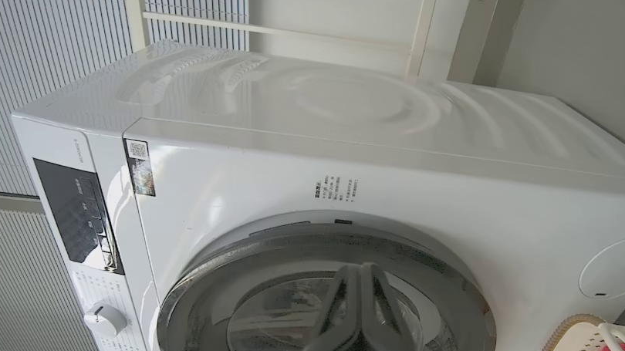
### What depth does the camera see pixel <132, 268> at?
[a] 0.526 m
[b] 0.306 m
a

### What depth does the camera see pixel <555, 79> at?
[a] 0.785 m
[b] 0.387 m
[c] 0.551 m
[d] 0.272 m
a

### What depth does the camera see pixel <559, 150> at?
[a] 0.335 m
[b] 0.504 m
b

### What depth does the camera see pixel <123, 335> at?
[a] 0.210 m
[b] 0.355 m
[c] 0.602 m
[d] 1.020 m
c

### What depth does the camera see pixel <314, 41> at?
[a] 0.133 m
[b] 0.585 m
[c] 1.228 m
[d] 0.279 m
c

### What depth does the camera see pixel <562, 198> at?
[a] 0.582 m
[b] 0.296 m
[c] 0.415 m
c

